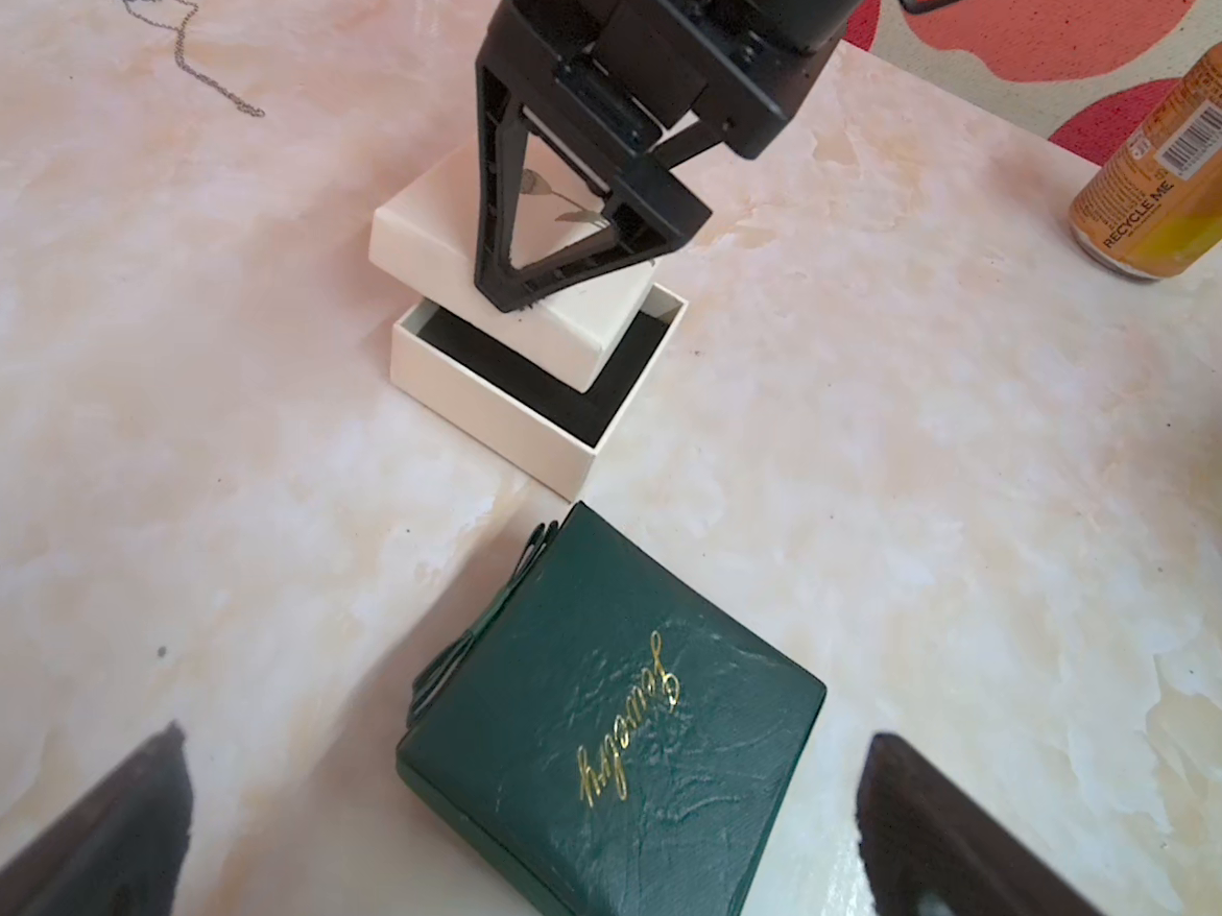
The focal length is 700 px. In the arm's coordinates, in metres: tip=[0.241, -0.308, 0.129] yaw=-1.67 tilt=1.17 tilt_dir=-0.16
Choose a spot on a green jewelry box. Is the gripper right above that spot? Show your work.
Green jewelry box: pixel (607, 732)
Going straight down, the gripper lands at: (459, 872)
Offset right in the picture ~ 0.034 m
Offset up in the picture ~ 0.024 m
Picture right, in the arm's axes = (cos(yaw), sin(yaw)) = (cos(-1.67), sin(-1.67)) = (-0.099, -0.995)
Picture up, in the arm's axes = (-sin(yaw), cos(yaw)) = (0.995, -0.099)
Move = offset right * picture right + offset up * picture up = 0.034 * (-0.099, -0.995) + 0.024 * (0.995, -0.099) = (0.021, -0.036) m
Target = tip + move = (0.241, -0.308) + (0.021, -0.036) = (0.262, -0.344) m
Length of the move = sqrt(0.021**2 + (-0.036)**2) = 0.042 m
Lined up (within 0.02 m)? 0.042 >= 0.02, so no
